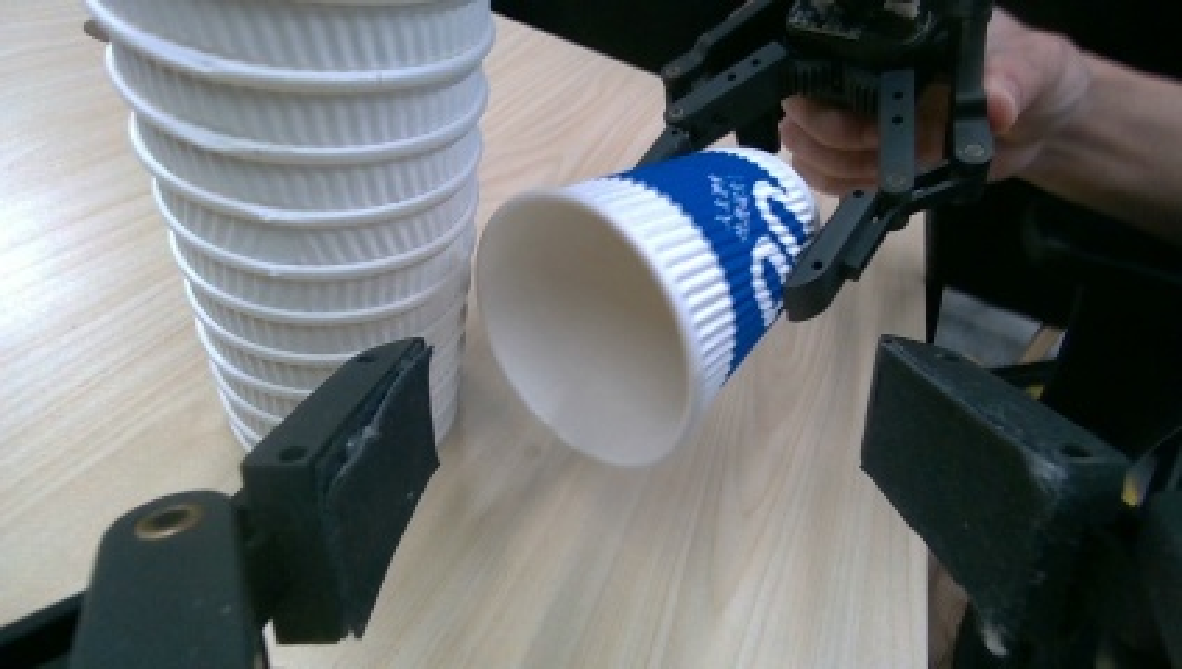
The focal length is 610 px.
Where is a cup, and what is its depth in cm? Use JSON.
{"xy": [634, 238], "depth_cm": 13.0}
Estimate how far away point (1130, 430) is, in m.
0.404
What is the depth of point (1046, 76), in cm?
21.4
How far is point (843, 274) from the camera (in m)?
0.181
